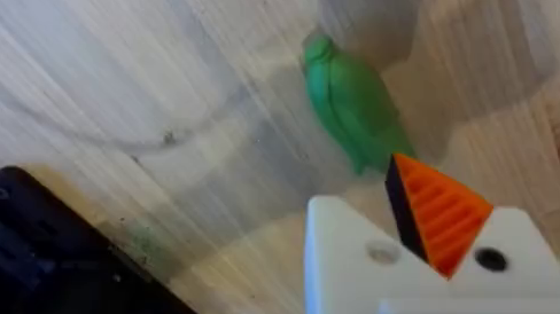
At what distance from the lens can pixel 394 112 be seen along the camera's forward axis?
22.2 cm

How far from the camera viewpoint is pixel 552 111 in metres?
0.25

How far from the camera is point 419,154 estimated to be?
26.0cm

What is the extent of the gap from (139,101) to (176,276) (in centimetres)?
14.5

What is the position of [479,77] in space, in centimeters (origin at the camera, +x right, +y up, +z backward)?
(11.2, 4.5, -23.2)

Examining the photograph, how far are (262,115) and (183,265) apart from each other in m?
0.14

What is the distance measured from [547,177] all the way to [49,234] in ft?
1.08

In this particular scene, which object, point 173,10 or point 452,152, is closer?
point 173,10

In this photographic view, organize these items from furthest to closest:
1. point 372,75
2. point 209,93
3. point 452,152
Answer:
point 452,152 > point 209,93 > point 372,75

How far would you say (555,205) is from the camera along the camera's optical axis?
28.8 cm

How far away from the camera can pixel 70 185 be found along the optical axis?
10.45 inches

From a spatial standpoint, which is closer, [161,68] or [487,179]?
[161,68]

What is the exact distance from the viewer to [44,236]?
0.27 m

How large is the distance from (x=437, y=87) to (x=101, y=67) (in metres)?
0.18

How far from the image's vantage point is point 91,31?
21.2 cm

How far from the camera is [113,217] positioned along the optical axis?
281 mm

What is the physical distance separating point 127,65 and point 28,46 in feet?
0.16

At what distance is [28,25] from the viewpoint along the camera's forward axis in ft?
0.69

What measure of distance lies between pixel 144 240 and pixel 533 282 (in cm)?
25.0

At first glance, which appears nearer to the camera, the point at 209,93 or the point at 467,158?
the point at 209,93

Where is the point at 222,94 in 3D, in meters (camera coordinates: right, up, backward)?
(-0.032, 0.035, -0.234)

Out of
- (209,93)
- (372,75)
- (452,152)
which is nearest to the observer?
(372,75)

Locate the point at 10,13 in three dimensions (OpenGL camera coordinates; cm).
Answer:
(-13.2, 7.1, -20.6)
